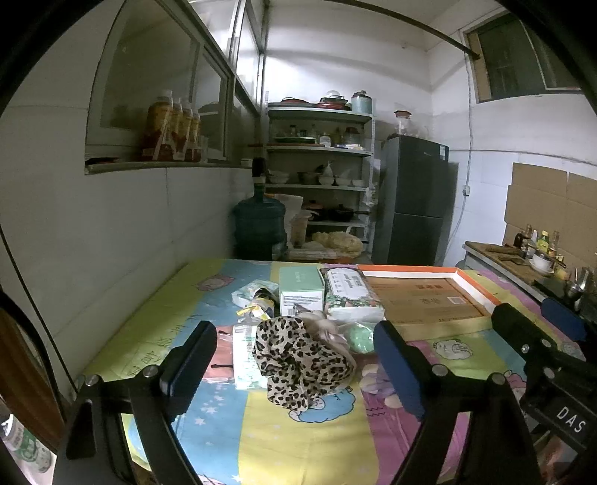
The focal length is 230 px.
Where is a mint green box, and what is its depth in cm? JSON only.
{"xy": [301, 282], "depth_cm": 34.3}
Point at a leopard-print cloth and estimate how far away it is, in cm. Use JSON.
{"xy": [303, 371], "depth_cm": 21.4}
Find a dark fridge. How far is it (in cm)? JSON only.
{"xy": [415, 191], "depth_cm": 180.7}
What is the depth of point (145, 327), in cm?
31.2
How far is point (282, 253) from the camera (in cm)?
117.0
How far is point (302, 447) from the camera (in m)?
0.165
